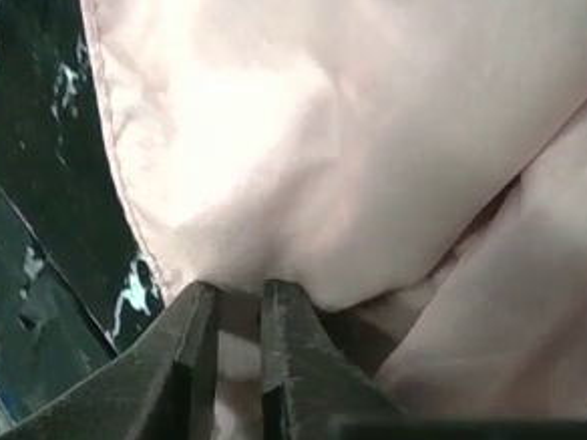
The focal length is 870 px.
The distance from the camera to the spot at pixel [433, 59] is 13cm.
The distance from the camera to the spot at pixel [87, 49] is 18cm.
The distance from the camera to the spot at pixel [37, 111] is 23cm.
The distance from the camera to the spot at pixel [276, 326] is 12cm.
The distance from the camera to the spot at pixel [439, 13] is 12cm.
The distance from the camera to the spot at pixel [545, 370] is 13cm.
